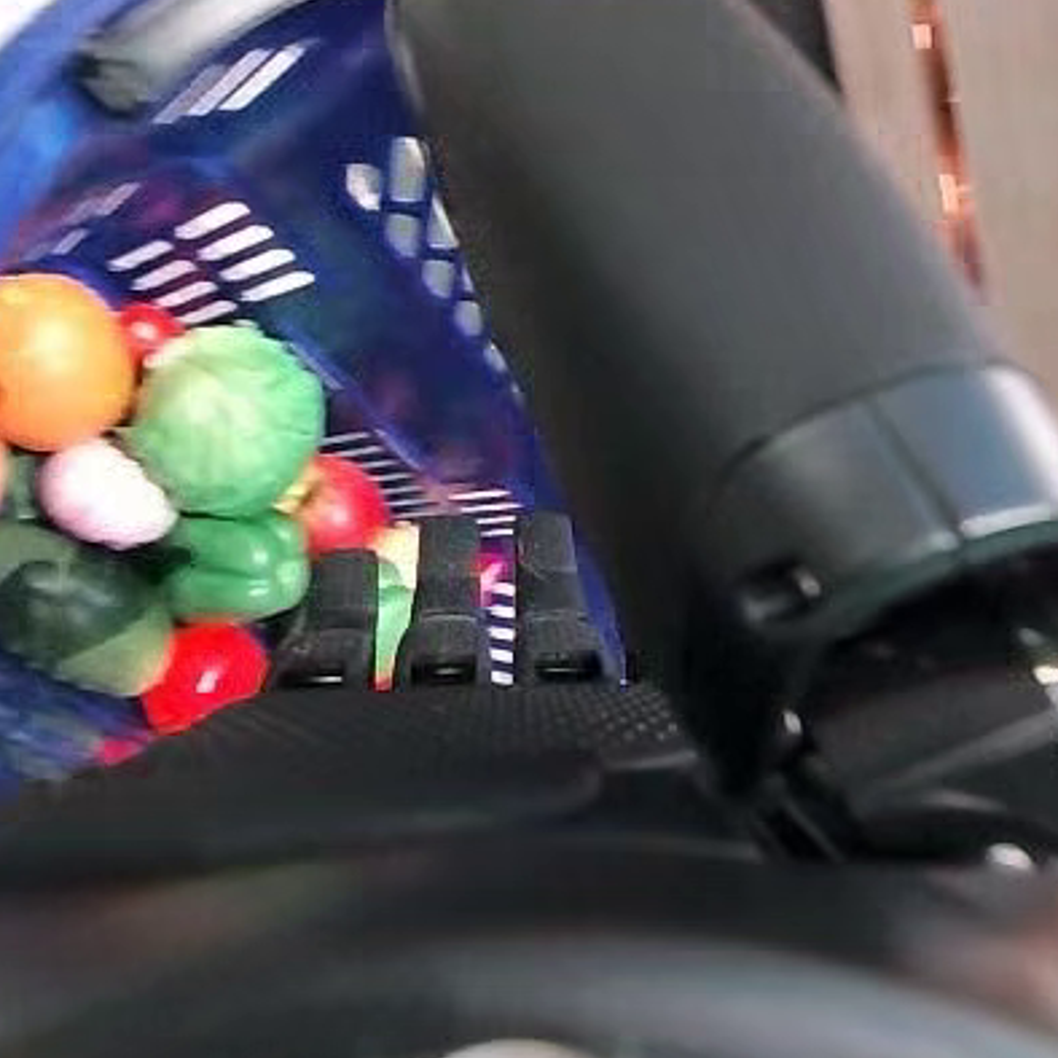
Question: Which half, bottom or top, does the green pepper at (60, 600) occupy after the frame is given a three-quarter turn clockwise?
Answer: Bottom

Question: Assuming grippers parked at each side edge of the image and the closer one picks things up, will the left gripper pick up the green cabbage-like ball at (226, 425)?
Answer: Yes

